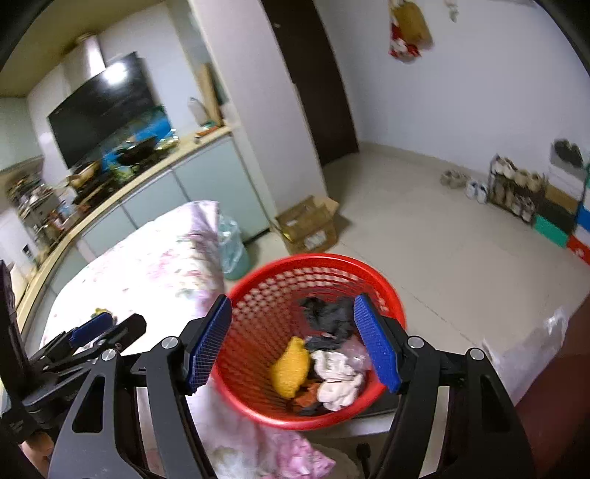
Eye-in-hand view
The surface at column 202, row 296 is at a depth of 28.3 cm.
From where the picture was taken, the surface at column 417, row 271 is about 96.3 cm away.
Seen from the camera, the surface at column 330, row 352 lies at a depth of 26.0 cm.
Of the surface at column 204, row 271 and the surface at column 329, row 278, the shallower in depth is the surface at column 329, row 278.
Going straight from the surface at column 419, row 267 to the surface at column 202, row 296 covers 100.7 cm.
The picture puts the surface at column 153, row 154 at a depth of 120.5 cm.
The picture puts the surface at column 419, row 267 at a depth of 97.5 cm.
